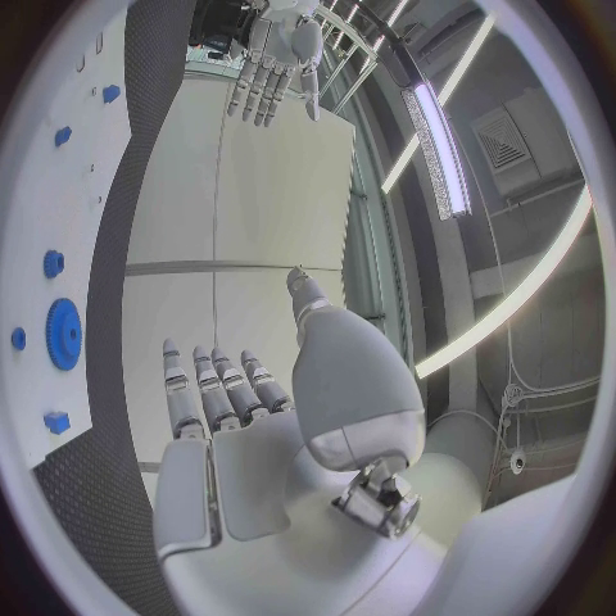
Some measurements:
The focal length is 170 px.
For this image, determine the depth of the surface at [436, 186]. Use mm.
Maybe 405 mm.

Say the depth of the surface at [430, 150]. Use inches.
14.8 in from the camera.

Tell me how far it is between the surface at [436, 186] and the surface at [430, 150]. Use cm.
Best guess: 9.8 cm.

